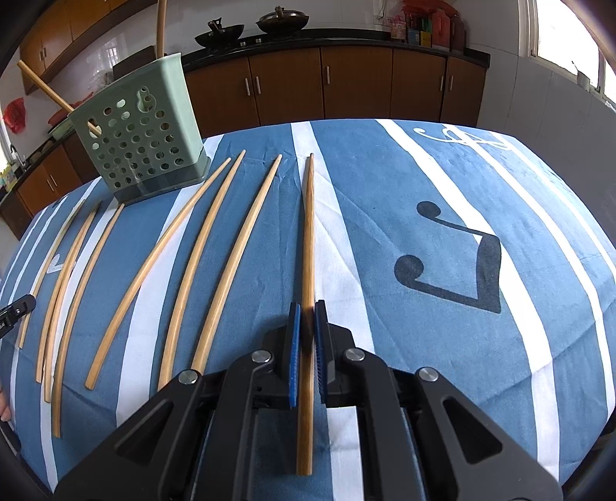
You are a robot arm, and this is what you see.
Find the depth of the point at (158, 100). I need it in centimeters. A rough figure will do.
15

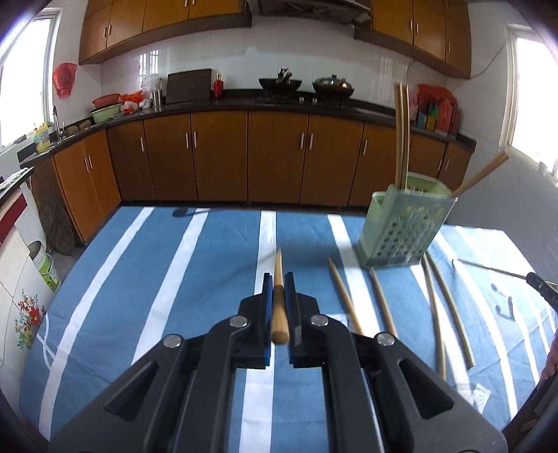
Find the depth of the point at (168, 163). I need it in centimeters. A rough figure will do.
133

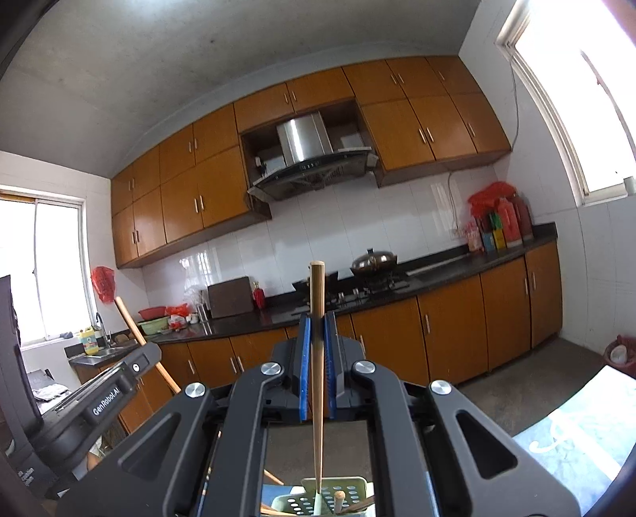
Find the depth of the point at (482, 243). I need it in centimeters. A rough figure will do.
156

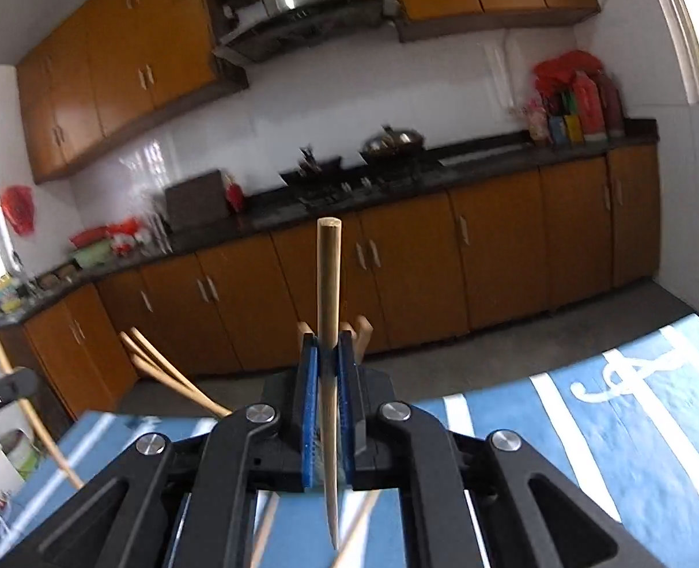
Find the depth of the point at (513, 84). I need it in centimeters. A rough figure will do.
159

